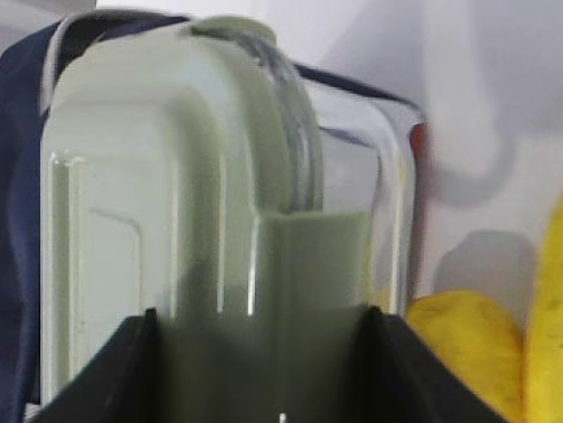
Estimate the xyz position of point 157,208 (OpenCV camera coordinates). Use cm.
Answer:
(-2.2, 0.0, 11.2)

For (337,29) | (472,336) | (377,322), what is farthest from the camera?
(337,29)

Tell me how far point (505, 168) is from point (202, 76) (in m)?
0.265

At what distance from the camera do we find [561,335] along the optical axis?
0.265m

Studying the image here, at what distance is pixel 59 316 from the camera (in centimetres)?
14.6

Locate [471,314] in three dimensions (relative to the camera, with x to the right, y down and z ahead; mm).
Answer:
(86, 47, 293)

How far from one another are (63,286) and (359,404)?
2.87 inches

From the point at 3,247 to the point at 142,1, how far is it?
58.1cm

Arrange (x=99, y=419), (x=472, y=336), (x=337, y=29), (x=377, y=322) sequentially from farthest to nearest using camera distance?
(x=337, y=29), (x=472, y=336), (x=377, y=322), (x=99, y=419)

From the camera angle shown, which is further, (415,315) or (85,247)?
(415,315)

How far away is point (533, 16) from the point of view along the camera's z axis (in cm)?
34.6

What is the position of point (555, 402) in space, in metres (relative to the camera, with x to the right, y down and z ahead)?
(0.110, 0.077, 0.261)

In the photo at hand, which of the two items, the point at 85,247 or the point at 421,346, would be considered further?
the point at 85,247

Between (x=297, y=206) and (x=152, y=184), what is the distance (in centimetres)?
2.8

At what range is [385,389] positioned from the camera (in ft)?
0.320

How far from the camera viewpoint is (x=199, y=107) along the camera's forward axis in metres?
0.109

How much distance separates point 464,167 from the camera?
359 mm

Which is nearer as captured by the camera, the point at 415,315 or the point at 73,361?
the point at 73,361

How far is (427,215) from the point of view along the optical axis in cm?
37.2

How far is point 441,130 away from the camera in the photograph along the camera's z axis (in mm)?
376

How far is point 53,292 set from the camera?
0.146 metres

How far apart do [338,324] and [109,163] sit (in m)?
0.056

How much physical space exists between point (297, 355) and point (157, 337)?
1.01 inches
